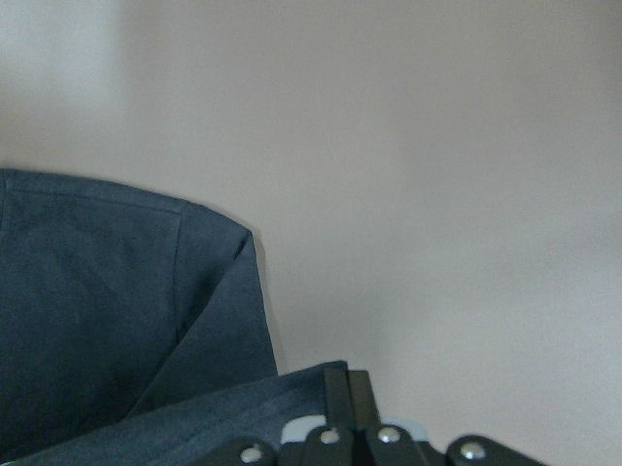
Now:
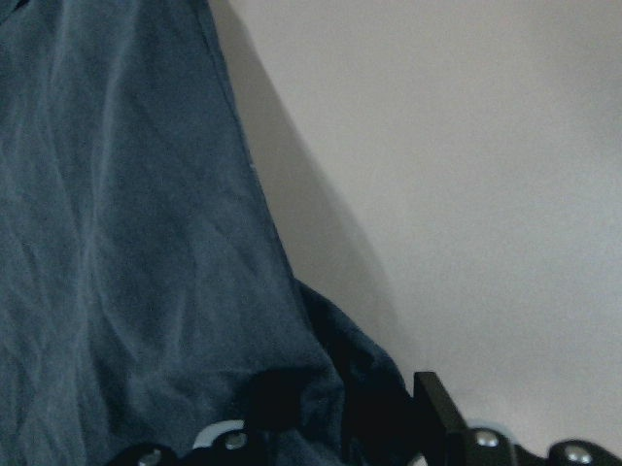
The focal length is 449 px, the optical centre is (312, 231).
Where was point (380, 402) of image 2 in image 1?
out of view
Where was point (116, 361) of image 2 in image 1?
out of view
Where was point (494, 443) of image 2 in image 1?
on the gripper
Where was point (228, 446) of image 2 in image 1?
on the gripper
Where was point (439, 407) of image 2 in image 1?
on the gripper
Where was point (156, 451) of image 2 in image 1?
on the gripper
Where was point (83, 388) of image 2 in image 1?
out of view
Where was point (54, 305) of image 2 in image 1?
out of view
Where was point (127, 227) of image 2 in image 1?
out of view
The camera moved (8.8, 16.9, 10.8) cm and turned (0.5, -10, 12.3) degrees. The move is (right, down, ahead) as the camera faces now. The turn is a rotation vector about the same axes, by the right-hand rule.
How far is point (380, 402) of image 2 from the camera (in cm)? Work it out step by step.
Match in image 1: out of view, so can't triangulate
Depth by eye ≈ 14.3 cm
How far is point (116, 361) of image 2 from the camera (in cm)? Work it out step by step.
Match in image 1: out of view, so can't triangulate
Depth by eye ≈ 16.6 cm
